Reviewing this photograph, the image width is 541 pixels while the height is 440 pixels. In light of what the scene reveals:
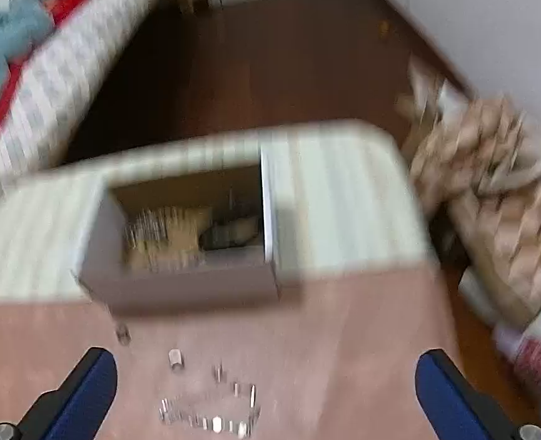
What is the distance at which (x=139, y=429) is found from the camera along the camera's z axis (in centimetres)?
28.7

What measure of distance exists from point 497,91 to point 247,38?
46.96 inches

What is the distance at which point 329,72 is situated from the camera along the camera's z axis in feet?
4.647

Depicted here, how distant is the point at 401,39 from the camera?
1.560m

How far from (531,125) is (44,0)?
2087mm

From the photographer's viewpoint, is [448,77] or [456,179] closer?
[456,179]

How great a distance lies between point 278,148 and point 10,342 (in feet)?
1.327

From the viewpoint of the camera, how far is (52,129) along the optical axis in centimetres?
65.3

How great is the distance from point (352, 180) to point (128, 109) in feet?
4.236

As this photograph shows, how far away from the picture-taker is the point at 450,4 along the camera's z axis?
1084 millimetres

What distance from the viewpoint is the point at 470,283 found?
0.732m

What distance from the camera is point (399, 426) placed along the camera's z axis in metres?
0.264

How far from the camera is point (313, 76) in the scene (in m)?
1.413

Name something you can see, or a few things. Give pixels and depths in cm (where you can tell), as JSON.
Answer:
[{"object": "checkered bag", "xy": [506, 201], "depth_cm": 68.1}, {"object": "bead bracelet", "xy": [217, 424]}, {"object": "shallow cardboard box", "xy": [181, 286], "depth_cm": 32.9}, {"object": "dark watch", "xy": [231, 233], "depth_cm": 38.8}]

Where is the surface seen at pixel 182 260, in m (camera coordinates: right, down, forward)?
(-0.091, 0.042, 0.393)

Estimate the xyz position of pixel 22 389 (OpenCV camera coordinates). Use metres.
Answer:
(-0.264, 0.175, 0.317)

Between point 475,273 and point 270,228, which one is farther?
point 475,273

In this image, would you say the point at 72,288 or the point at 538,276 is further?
the point at 538,276
